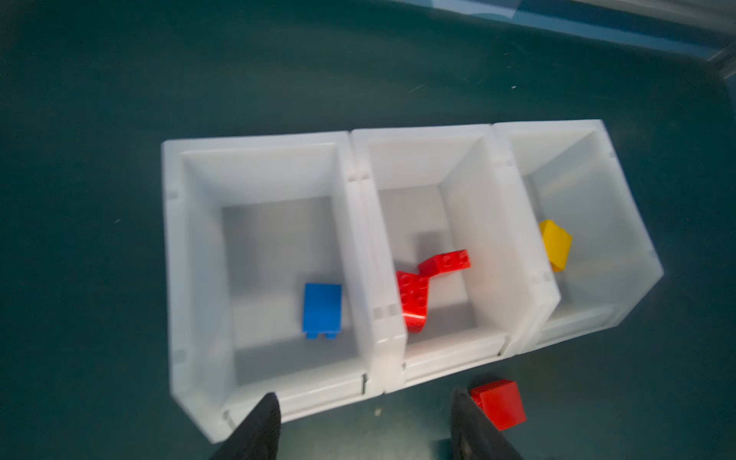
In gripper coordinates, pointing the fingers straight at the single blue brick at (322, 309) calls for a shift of 3.2 cm to the left and 5.1 cm down.
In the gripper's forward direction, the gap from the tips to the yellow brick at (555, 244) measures 15.9 cm.
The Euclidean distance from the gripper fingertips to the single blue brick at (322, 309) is 12.3 cm.
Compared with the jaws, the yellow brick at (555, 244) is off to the right.
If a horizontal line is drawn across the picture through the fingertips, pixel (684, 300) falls above it.
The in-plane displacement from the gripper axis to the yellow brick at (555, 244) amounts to 18.8 cm to the right and 2.2 cm down.
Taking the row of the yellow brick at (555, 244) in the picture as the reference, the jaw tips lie below it.
